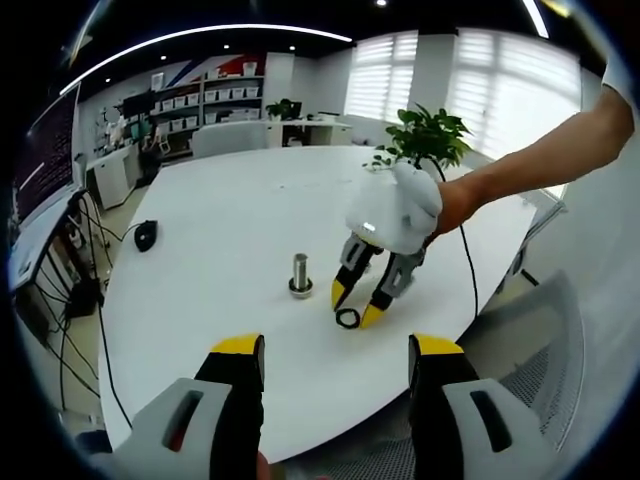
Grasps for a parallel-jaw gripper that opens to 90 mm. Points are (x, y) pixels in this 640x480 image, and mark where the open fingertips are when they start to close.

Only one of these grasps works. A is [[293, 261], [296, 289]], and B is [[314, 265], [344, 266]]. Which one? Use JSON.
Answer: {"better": "A", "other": "misses"}

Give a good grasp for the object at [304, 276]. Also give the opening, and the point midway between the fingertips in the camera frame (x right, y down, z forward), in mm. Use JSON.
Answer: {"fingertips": [[281, 274], [319, 275]], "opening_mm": 53, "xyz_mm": [-41, 42, 289]}

